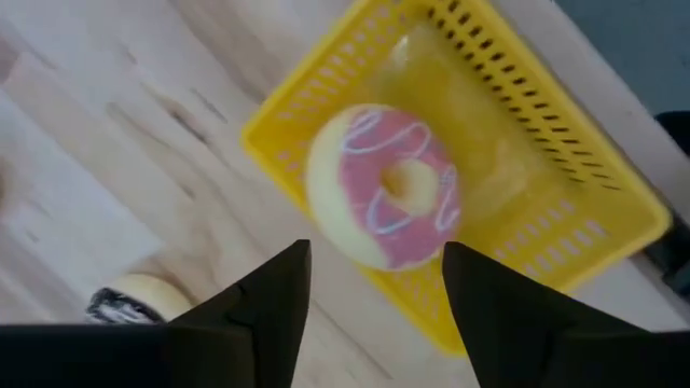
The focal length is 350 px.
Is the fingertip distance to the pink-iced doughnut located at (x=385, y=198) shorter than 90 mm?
yes
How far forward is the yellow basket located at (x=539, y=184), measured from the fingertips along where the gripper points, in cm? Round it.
9 cm
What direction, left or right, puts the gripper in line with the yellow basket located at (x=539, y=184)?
right
